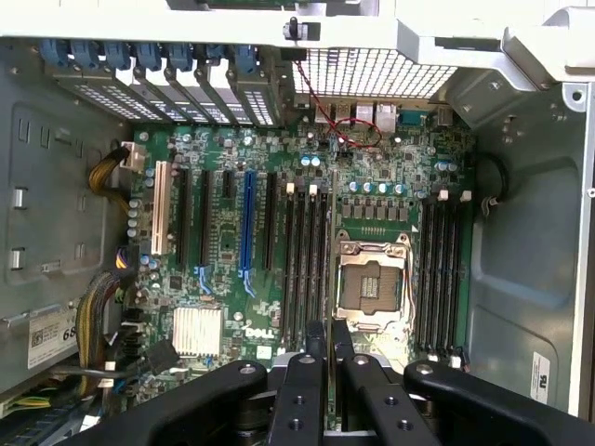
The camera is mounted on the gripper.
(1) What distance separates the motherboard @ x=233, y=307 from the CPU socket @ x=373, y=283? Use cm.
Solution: 13.2 centimetres
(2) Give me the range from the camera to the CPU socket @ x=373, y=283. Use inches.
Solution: 13.2 inches
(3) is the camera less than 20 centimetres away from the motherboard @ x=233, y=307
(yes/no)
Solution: no
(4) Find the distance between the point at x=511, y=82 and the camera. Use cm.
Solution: 20.3 centimetres
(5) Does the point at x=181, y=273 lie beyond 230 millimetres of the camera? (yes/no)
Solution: yes
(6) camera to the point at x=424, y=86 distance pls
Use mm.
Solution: 274 millimetres
